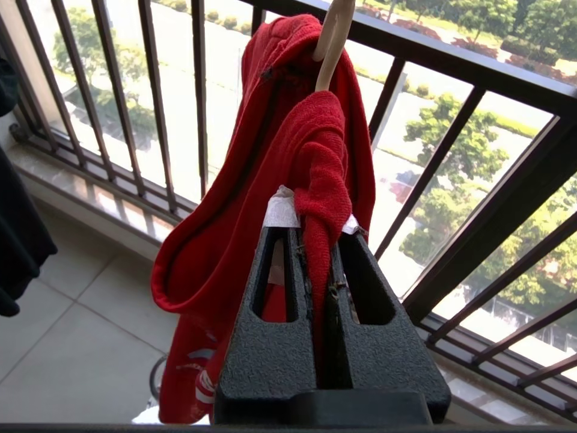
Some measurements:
Query: Does the surface at (11, 253) lie beyond 2 feet of the camera?
Result: Yep.
Query: Estimate depth: the surface at (87, 284).
Result: About 4.8 feet from the camera.
Query: distance camera the surface at (50, 356)
Result: Roughly 4.3 feet.
Query: How far into the scene is the surface at (118, 273), counting from the camera?
Result: The surface at (118, 273) sits about 5.0 feet away.
